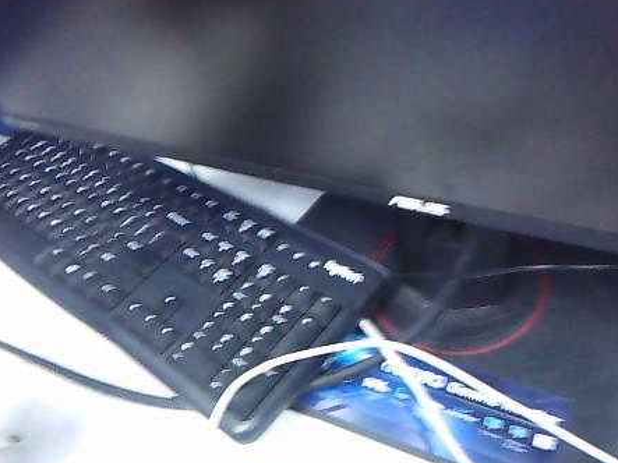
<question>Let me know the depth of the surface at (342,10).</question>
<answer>That's 245 mm.</answer>
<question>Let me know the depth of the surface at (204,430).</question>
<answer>That's 418 mm.</answer>
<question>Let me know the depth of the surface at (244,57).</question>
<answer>That's 288 mm.</answer>
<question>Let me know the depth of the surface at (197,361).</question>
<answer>That's 410 mm.</answer>
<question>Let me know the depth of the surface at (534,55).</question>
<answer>That's 228 mm.</answer>
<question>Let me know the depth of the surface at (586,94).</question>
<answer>That's 232 mm.</answer>
